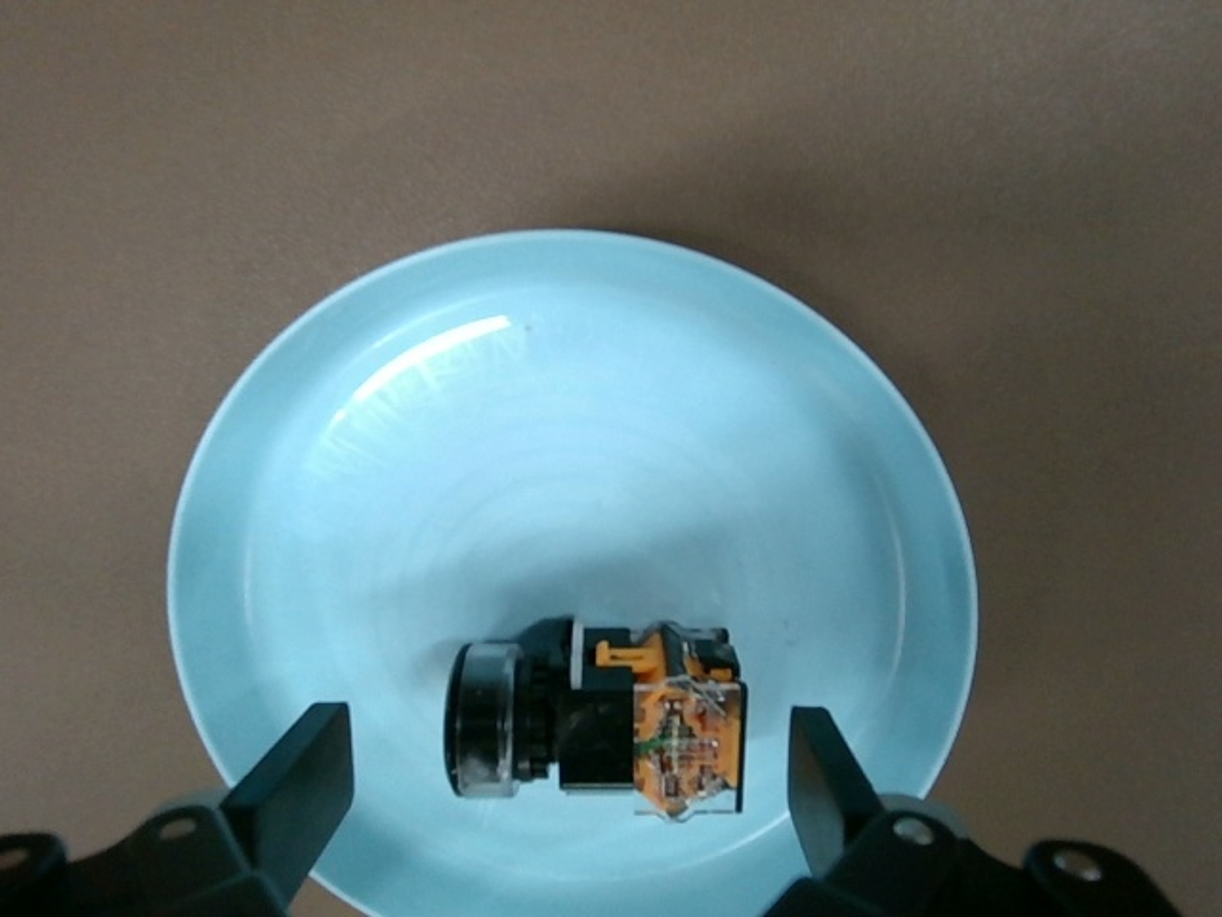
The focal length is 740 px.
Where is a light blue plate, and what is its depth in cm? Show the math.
Pixel: (573, 440)
Edges: (168, 574), (974, 574)
Apparent size = 974 - 168 = 806 px
True size ~ 18.0 cm
Distance = focal length * true size / apparent size = 740 * 18.0 / 806 = 16.5 cm
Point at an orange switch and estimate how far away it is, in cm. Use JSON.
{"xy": [631, 736], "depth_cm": 16.1}
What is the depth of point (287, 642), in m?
0.188
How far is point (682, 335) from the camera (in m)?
0.164
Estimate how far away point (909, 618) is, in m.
0.174
